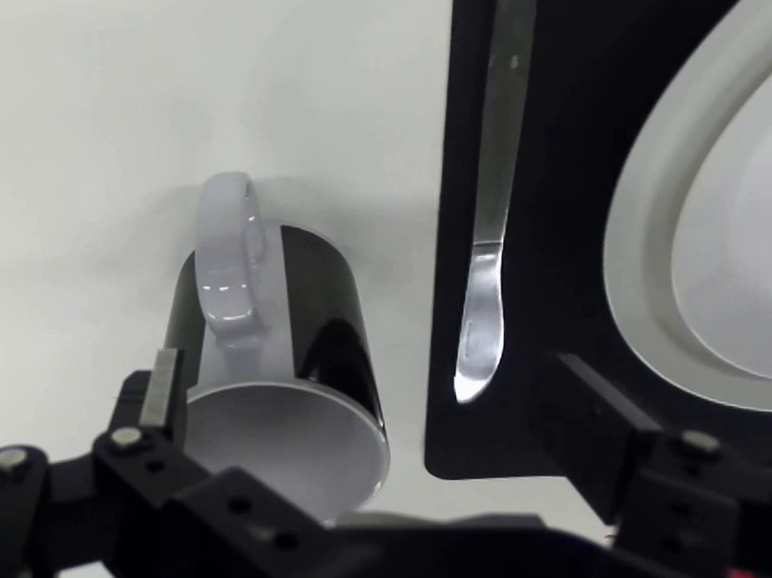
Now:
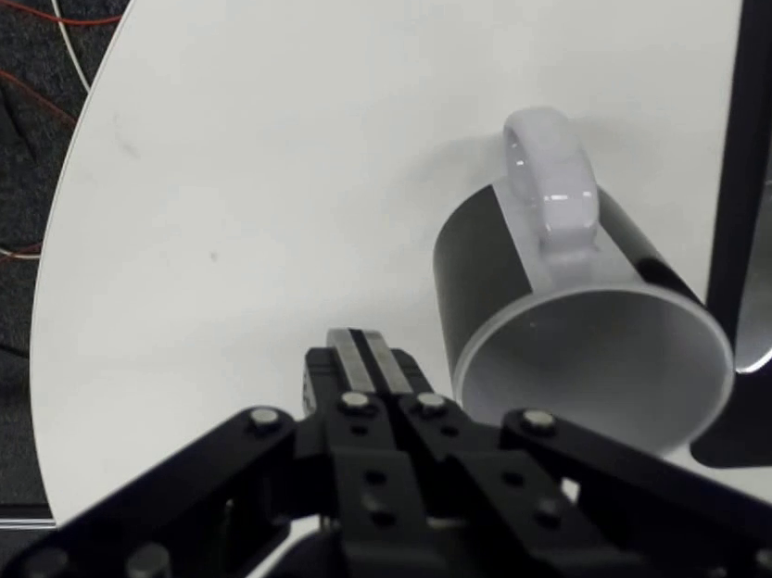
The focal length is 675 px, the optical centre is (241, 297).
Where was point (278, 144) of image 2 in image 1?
[2, 168]
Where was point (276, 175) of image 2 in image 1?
[4, 200]
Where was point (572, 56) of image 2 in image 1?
[292, 109]
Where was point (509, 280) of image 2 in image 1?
[184, 361]
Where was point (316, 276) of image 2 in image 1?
[60, 302]
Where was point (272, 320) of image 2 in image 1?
[20, 342]
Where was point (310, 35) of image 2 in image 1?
[21, 59]
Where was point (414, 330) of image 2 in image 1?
hidden
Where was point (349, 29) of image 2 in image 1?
[64, 57]
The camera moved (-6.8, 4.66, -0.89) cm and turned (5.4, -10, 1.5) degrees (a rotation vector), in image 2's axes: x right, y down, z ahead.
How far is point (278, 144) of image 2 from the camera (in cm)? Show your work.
In image 1: (2, 168)
Lens distortion: small
With the camera's turn undone = (2, 168) rotated by (-5.4, 10, -1.5) degrees = (128, 242)
Disparity in x = 128 - 278 = -150 px
Pixels from centre = 128 - 241 = -113 px
Depth = (focal length * move right - pixels from centre * move ahead) / disparity = (675 * (-6.8) - (-113) * (-0.89)) / (-150) = (-4590 - 100.57) / (-150) = -4690.57 / (-150) = 31.3 cm
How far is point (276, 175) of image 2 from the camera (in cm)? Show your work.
In image 1: (4, 200)
Lens distortion: small
With the camera's turn undone = (4, 200) rotated by (-5.4, 10, -1.5) degrees = (130, 272)
Disparity in x = 130 - 276 = -146 px
Pixels from centre = 130 - 241 = -111 px
Depth = (focal length * move right - pixels from centre * move ahead) / disparity = (675 * (-6.8) - (-111) * (-0.89)) / (-146) = (-4590 - 98.79) / (-146) = -4688.79 / (-146) = 32.1 cm
